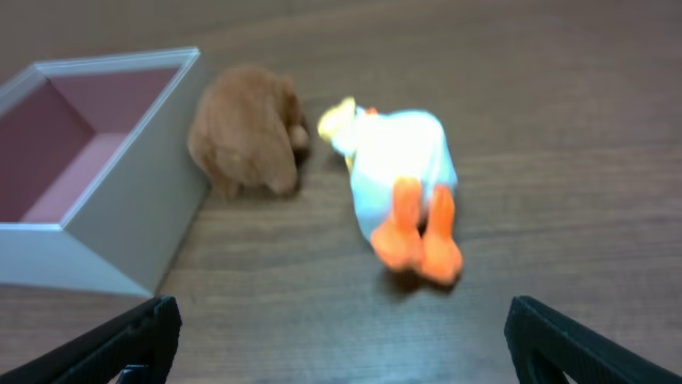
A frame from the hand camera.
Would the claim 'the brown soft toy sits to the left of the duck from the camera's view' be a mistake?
no
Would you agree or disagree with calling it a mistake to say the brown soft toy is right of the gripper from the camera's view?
agree
